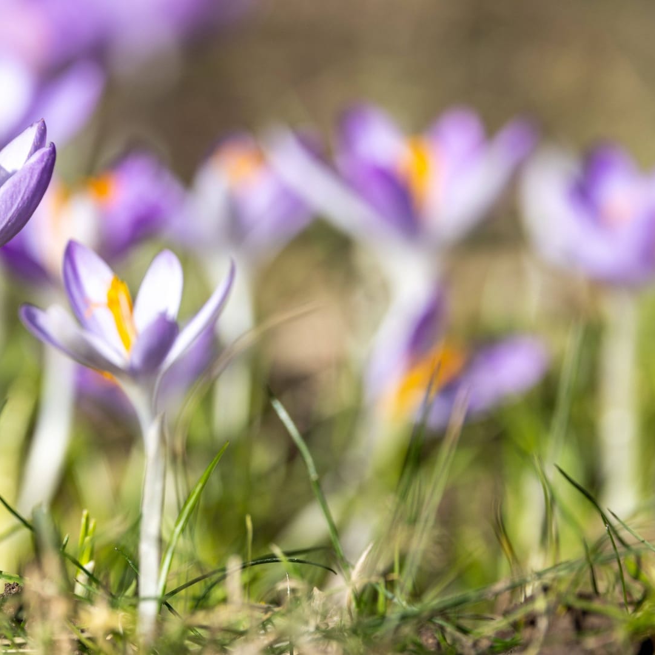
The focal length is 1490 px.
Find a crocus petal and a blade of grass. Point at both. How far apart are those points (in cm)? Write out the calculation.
Crocus petal: pixel (323, 188), depth ≈ 30.1 cm
Blade of grass: pixel (315, 486), depth ≈ 22.0 cm
Gap in the image plane ≈ 5.3 cm
Depth gap = 30.1 - 22.0 = 8.1 cm
Straight-line distance = sqrt(gap in the image plane^2 + depth gap^2) = sqrt(5.3^2 + 8.1^2) = 9.7 cm
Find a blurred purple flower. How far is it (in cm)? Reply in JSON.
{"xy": [405, 175], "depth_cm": 30.3}
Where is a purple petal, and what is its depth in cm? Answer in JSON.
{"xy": [9, 207], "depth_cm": 19.2}
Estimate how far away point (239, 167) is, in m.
0.32
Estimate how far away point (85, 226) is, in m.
0.27
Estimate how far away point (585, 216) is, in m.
0.30
